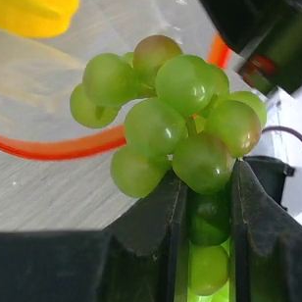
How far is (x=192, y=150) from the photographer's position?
0.119 m

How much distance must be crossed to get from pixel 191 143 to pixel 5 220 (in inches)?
10.55

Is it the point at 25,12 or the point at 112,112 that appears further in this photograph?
the point at 25,12

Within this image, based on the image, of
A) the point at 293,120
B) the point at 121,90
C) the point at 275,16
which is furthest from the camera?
the point at 293,120

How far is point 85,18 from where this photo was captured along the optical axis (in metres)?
0.376

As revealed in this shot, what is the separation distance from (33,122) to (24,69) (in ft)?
0.151

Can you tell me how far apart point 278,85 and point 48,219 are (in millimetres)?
299

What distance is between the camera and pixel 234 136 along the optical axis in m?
0.121

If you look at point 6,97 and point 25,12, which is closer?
point 25,12

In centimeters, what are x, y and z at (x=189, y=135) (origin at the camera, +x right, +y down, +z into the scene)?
(1.3, -0.5, 12.9)

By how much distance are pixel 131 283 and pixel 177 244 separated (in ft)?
0.124

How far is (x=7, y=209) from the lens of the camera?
34.5cm

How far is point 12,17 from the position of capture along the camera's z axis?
26.3 centimetres

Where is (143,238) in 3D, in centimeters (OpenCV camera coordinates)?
(-0.1, 1.7, 7.8)

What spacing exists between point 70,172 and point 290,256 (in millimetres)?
363

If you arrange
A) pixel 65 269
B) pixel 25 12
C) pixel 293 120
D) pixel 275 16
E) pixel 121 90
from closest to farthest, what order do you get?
pixel 65 269 → pixel 275 16 → pixel 121 90 → pixel 25 12 → pixel 293 120

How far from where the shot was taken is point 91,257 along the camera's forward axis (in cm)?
3.8

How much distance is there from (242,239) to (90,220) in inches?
13.93

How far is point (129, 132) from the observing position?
0.418 feet

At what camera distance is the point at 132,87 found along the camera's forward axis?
14.0 centimetres

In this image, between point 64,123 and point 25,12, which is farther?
point 64,123

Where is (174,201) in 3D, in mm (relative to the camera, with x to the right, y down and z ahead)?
(6, 13, 102)

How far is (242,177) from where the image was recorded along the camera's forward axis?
120 millimetres
